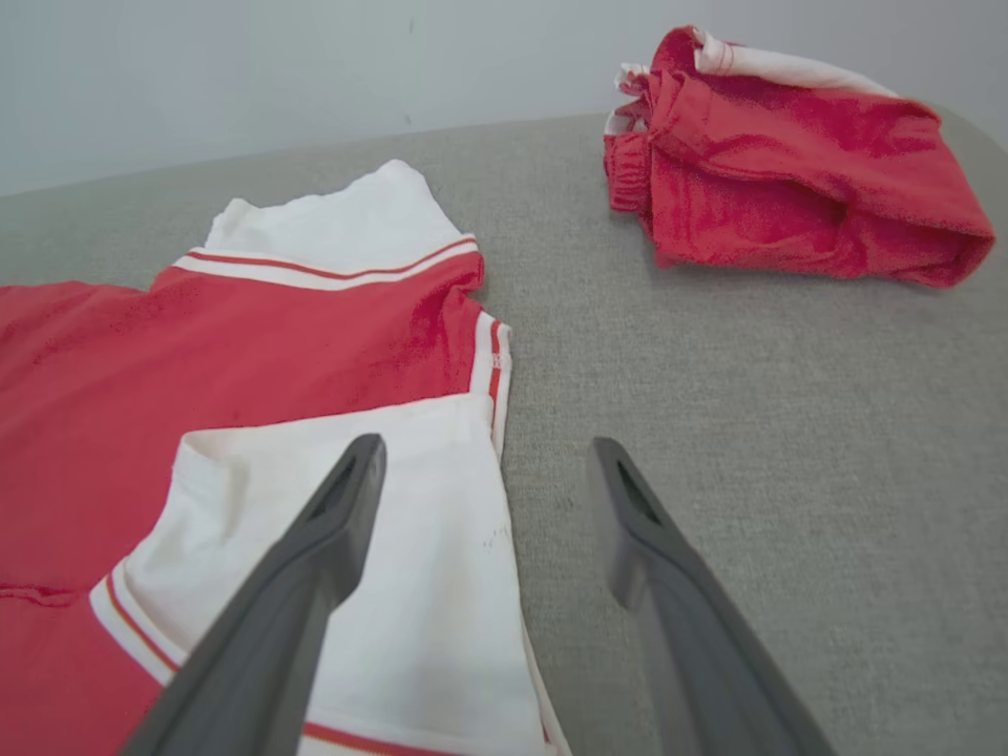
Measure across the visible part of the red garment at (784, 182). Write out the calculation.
Actual size ≈ 15.8 cm
Edges: (629, 132), (989, 249)
Size in pixels = √((989 − 629)² + (249 − 132)²) = 379 px
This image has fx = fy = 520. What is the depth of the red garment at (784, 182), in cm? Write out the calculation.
Distance from the camera = focal length × actual size ÷ size in pixels = 520 × 15.8 ÷ 379 = 21.7 cm
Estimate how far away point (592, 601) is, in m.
0.166
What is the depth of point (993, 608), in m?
0.152
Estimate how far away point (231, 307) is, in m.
0.253
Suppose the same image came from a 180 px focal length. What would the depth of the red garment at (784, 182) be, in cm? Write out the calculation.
Distance from the camera = focal length × actual size ÷ size in pixels = 180 × 15.8 ÷ 379 = 7.5 cm
